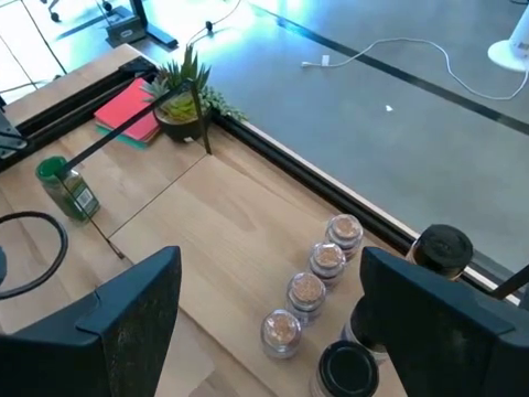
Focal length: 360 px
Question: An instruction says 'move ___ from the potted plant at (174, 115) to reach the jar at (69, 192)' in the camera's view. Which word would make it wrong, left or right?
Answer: right

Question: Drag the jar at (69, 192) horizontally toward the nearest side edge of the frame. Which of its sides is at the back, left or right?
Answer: right

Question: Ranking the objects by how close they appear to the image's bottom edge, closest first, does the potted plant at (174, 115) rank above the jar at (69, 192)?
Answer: no

